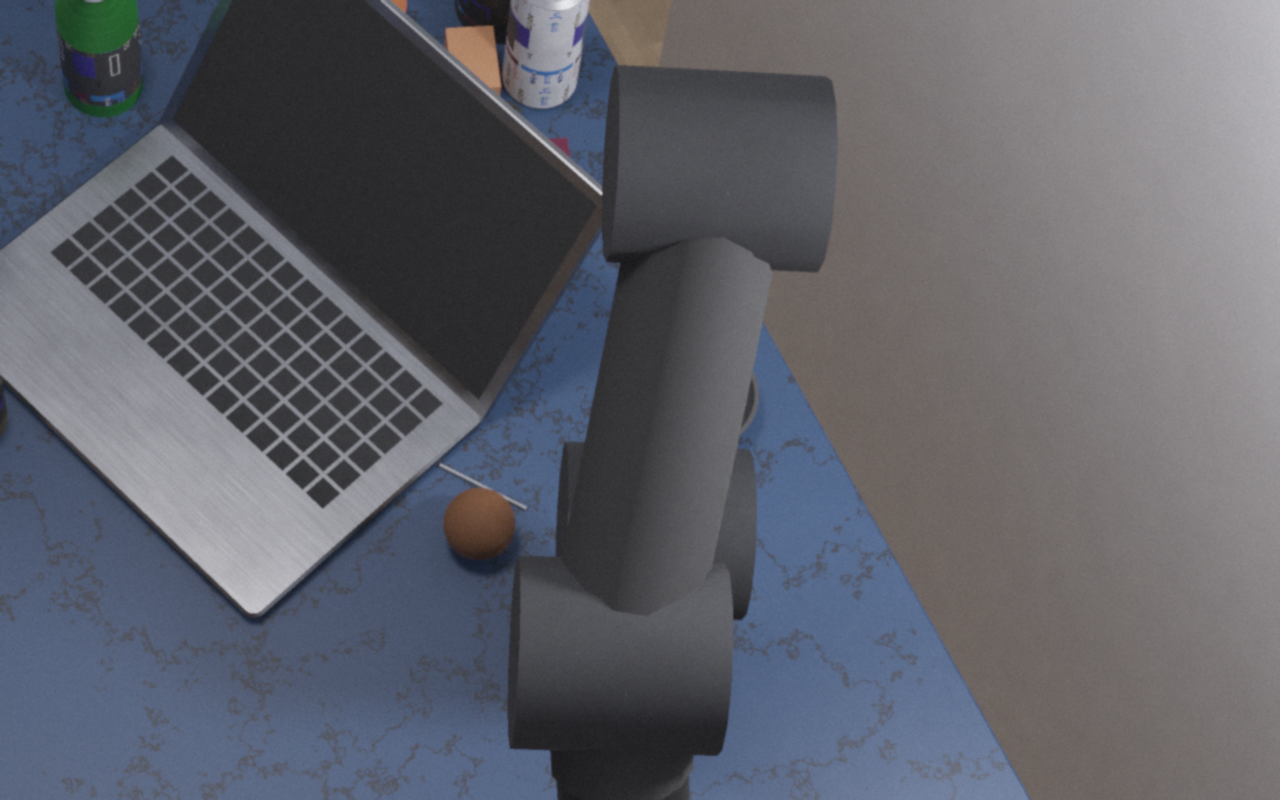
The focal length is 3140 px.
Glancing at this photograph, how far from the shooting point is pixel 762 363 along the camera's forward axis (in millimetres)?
2148

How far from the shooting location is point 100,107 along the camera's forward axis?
7.115 feet

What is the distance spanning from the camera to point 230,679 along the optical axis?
2.008m

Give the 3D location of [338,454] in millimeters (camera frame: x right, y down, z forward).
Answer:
(-199, 36, 2071)

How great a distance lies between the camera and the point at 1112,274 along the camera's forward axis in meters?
2.288

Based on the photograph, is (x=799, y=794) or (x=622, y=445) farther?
(x=799, y=794)

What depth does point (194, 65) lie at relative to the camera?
213.9 centimetres

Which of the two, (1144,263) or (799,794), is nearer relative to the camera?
(799,794)

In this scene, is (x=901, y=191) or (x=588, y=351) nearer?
(x=588, y=351)

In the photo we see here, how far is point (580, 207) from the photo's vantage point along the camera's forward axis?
2.004 meters

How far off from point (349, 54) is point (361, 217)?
111 millimetres

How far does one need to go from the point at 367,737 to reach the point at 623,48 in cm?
142.6

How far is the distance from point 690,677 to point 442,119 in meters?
0.560

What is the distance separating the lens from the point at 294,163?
6.944ft

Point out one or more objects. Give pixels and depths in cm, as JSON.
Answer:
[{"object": "ball", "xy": [479, 523], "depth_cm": 202.4}]

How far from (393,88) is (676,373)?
1.729 feet

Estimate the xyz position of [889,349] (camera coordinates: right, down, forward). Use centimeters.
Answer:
(21.9, -4.4, 275.1)

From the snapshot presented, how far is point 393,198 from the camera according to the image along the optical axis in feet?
6.827
